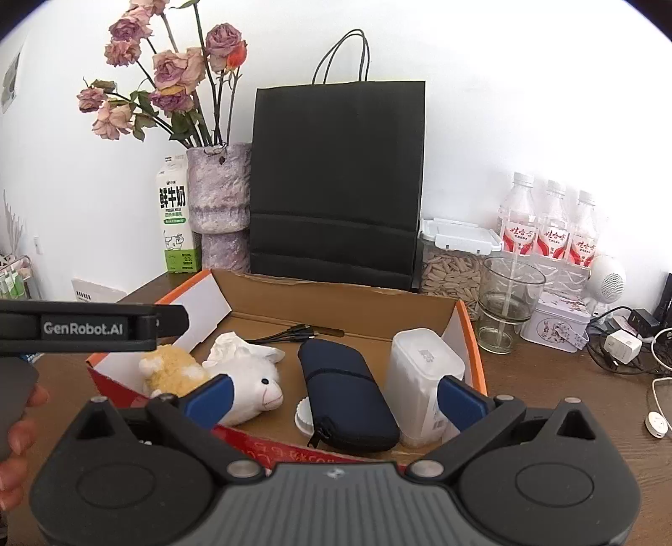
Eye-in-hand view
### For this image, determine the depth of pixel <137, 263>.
74.8 centimeters

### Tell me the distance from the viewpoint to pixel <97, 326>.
9.1 centimeters

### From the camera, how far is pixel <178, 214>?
51.9 centimeters

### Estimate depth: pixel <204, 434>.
6.7 centimeters

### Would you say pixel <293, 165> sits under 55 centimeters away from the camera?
yes

